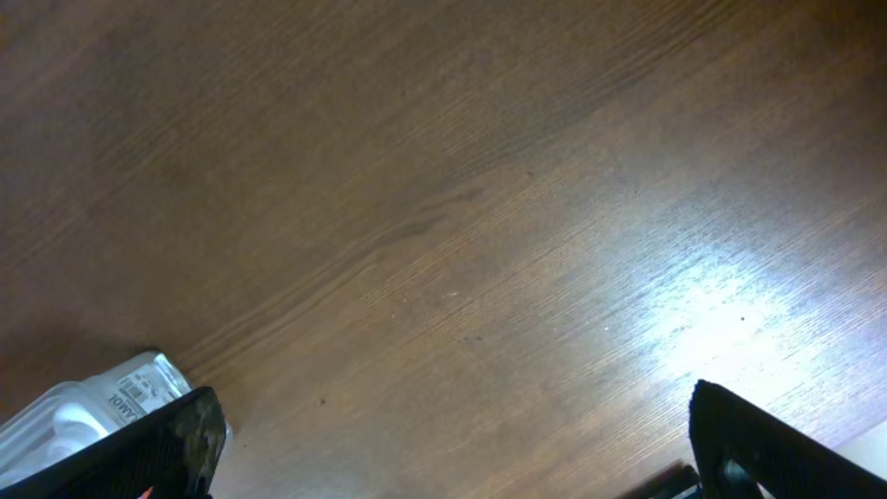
How far does the white bottle sit from the gripper fingertips?
0.326 m
